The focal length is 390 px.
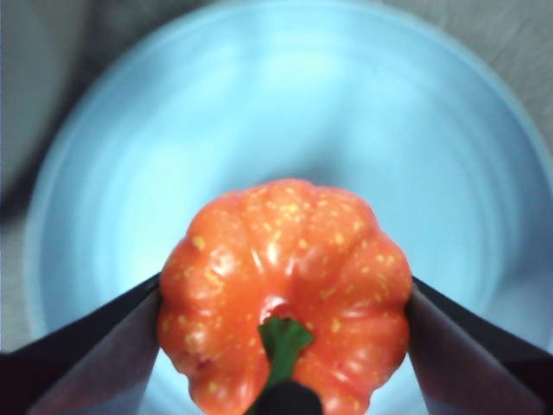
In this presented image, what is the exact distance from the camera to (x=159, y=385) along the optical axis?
0.536 ft

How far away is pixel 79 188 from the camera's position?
15.8cm

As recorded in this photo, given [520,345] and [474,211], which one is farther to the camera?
[474,211]

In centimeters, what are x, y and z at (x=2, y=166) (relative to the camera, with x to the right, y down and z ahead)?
(-9.4, -1.3, 13.1)

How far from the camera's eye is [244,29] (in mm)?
162

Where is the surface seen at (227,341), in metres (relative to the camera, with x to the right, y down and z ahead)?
(-0.014, 0.035, 0.100)

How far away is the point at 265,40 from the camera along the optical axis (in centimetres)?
16.6

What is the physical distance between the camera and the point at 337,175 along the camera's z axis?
0.578 ft

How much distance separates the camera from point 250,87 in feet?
0.573

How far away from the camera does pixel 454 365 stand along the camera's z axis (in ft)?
0.313

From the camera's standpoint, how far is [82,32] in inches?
5.82

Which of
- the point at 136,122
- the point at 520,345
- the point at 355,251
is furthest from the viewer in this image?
the point at 136,122

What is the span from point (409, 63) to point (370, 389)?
0.132 meters

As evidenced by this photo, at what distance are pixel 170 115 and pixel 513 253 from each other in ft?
0.522

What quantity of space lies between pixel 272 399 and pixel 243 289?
0.044 m

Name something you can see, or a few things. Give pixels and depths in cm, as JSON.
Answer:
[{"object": "pumpkin", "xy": [285, 285], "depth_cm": 10.4}, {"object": "plate", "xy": [285, 105], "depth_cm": 17.7}]

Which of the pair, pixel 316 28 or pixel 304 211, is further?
pixel 316 28

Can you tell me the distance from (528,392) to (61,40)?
164mm
